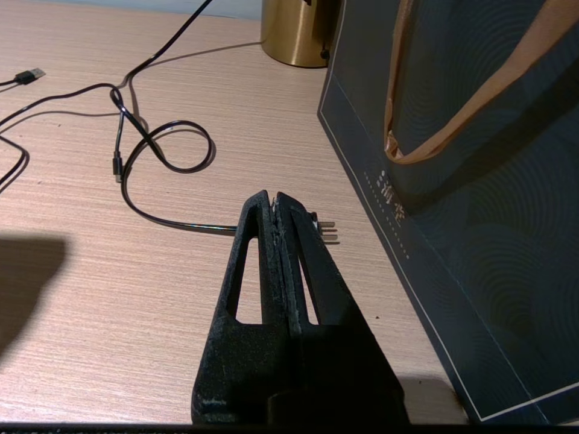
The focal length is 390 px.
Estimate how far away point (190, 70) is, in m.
0.50
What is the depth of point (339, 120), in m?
0.40
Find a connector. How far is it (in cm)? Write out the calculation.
Pixel: (33, 74)
Endpoints: (16, 81), (44, 71)
Size in pixels = sqrt((44 - 16)^2 + (81 - 71)^2) = 30 px
Real size: about 3.4 cm
Distance from the camera = focal length * real size / size in pixels = 390 * 3.4 / 30 = 44.2 cm
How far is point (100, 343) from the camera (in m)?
0.28
